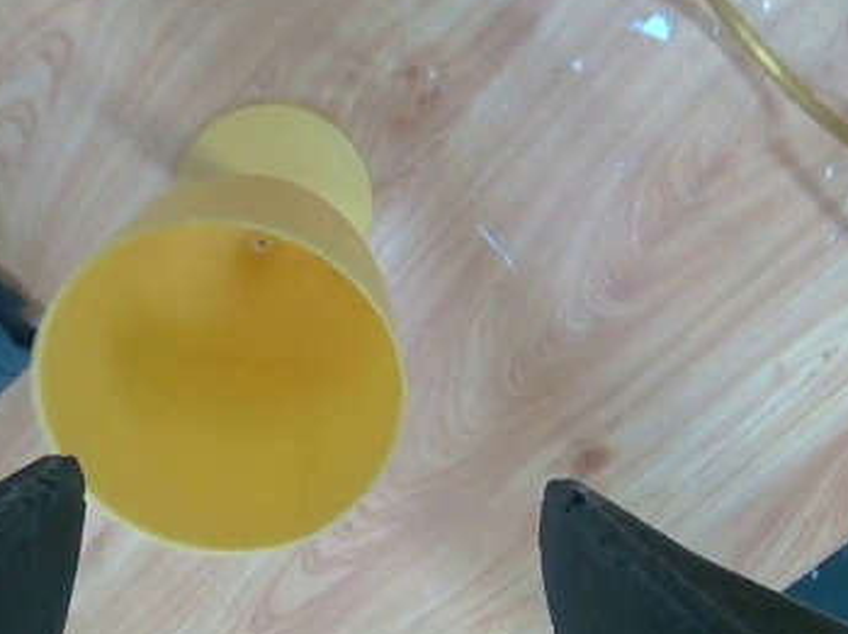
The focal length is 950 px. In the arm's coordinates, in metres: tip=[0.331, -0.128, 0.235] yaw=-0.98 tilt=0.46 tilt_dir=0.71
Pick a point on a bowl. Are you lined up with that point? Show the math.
Bowl: at (222, 370)
Going straight down, the gripper lands at: (350, 176)
Error right in the picture ≈ -0.028 m
Error up in the picture ≈ -0.024 m
Picture right, in the arm's axes = (cos(yaw), sin(yaw)) = (cos(-0.98), sin(-0.98)) = (0.557, -0.830)
Picture up, in the arm's axes = (-sin(yaw), cos(yaw)) = (0.830, 0.557)
Move = error right × picture right + error up × picture up = -0.028 × (0.557, -0.830) + (-0.024) × (0.830, 0.557) = (-0.036, 0.010) m
Target = tip + move = (0.331, -0.128) + (-0.036, 0.010) = (0.295, -0.118) m
Length of the move = √((-0.036)² + 0.010²) = 0.037 m
Lined up (within 0.02 m)? 0.037 ≥ 0.02, so no
